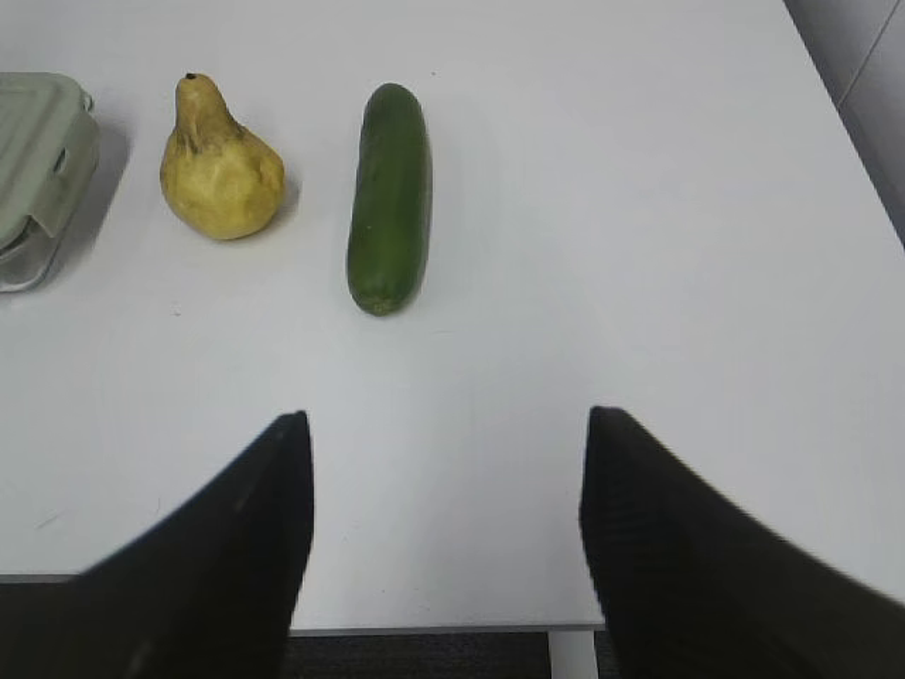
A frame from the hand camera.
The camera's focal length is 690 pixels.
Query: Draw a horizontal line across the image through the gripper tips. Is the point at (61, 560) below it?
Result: Yes.
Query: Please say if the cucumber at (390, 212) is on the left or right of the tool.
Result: Left, as far as I can tell.
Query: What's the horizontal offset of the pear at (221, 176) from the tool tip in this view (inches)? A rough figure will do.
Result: It comes to 5in left.
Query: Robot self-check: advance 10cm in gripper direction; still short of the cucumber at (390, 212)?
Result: Yes.
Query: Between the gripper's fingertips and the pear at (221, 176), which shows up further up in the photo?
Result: The pear at (221, 176) is further up in the photo.
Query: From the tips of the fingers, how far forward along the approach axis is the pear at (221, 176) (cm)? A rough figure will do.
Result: 28cm ahead.
